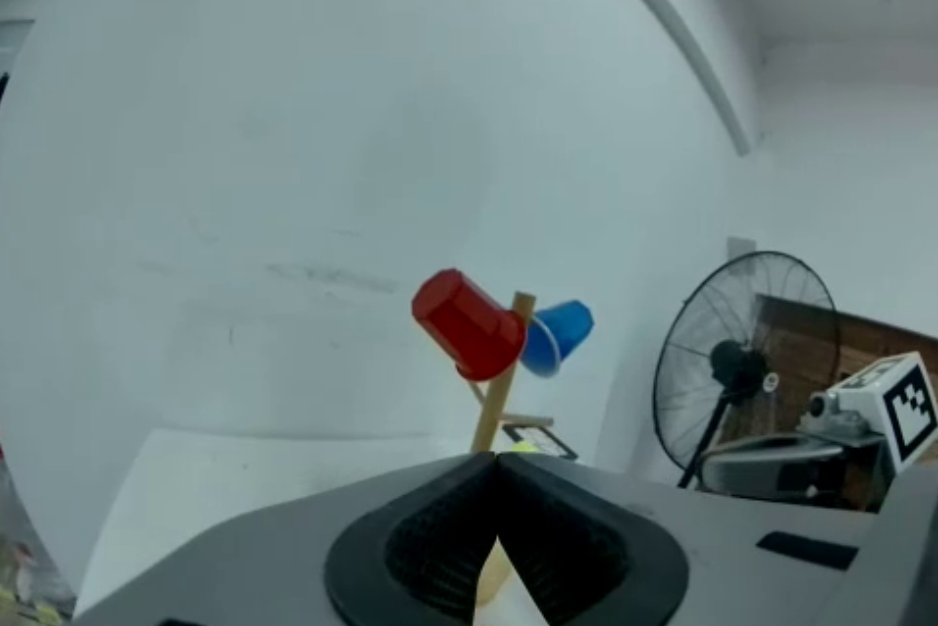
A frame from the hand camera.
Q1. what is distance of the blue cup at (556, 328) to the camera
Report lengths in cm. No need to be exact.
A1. 29 cm.

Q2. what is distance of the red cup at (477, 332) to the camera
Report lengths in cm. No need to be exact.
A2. 22 cm.

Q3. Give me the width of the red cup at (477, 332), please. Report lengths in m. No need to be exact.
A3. 0.05 m.

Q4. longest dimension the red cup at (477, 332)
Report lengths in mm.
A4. 90 mm.

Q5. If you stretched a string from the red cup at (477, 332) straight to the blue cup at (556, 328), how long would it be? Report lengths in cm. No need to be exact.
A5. 10 cm.

